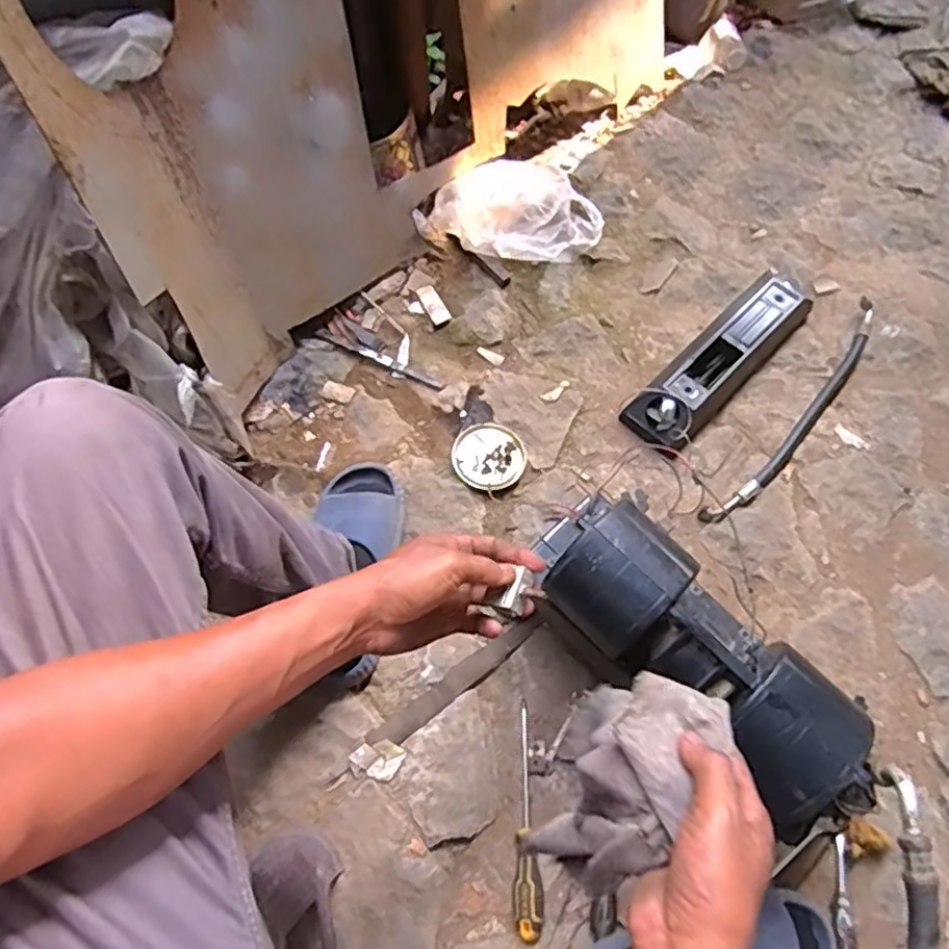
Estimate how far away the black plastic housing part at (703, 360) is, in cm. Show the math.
Edges: (642, 440), (797, 285)
Real size ≈ 34.6 cm
Size in the image = √((797 - 642)² + (440 - 285)²) = 219 px
Focal length ≈ 700 px
Depth = focal length · real size / size in the image = 700 · 34.6 / 219 = 110.6 cm
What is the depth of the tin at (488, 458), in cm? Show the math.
Edges: (450, 458), (527, 458)
Real size ≈ 11.4 cm
Size in the image = 527 - 450 = 77 px
Depth = focal length · real size / size in the image = 700 · 11.4 / 77 = 103.6 cm
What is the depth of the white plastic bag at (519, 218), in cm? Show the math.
Edges: (412, 212), (602, 236)
Real size ≈ 33.3 cm
Size in the image = √((602 - 412)² + (236 - 212)²) = 192 px
Depth = focal length · real size / size in the image = 700 · 33.3 / 192 = 121.4 cm
